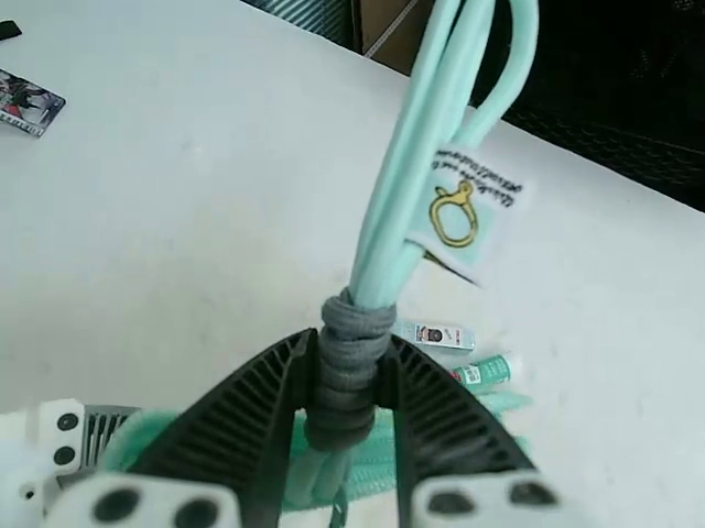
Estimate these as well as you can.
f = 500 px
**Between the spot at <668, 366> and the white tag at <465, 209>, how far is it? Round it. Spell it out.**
thirty-eight centimetres

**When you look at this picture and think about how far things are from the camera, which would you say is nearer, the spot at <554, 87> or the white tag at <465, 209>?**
the white tag at <465, 209>

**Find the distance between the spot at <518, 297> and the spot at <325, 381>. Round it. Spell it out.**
thirty-three centimetres

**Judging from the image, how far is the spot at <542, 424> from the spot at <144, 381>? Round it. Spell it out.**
twenty-nine centimetres

